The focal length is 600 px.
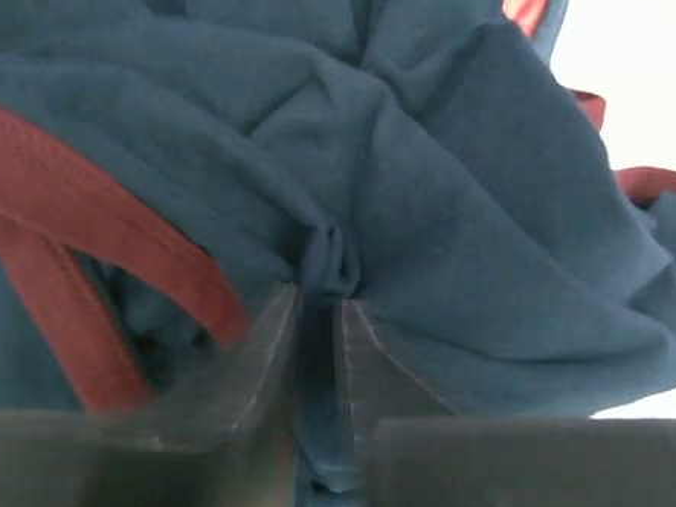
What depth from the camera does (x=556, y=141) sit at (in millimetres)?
155

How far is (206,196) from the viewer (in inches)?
5.31

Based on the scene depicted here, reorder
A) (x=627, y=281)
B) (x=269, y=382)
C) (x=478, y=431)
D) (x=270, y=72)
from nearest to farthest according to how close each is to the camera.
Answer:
1. (x=478, y=431)
2. (x=269, y=382)
3. (x=270, y=72)
4. (x=627, y=281)

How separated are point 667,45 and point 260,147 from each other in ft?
1.050

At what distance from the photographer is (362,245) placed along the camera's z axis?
14.7cm

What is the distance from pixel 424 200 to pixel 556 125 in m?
0.042

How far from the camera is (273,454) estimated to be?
9.8cm

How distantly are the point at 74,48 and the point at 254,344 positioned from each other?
0.081 m

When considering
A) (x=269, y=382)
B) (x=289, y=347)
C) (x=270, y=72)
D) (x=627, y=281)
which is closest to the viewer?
(x=269, y=382)

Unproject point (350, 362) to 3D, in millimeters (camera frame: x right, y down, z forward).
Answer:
(2, 18, 102)

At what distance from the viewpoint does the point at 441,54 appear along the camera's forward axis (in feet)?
0.531

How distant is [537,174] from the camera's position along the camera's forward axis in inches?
6.15

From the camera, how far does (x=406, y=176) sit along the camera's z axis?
145 mm

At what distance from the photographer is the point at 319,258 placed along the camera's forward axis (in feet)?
0.448

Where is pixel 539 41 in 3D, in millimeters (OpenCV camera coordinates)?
(81, -85, 235)

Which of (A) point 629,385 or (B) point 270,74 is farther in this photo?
(A) point 629,385

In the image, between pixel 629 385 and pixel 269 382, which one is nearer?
pixel 269 382

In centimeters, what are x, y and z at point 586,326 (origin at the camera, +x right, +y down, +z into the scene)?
(6.5, 1.9, 15.5)

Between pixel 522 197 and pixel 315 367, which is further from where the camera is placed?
pixel 522 197

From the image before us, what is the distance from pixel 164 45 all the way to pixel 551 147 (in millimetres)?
100

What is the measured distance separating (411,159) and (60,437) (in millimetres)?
119

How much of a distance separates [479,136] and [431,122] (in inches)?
0.53

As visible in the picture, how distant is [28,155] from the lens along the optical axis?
0.405 ft
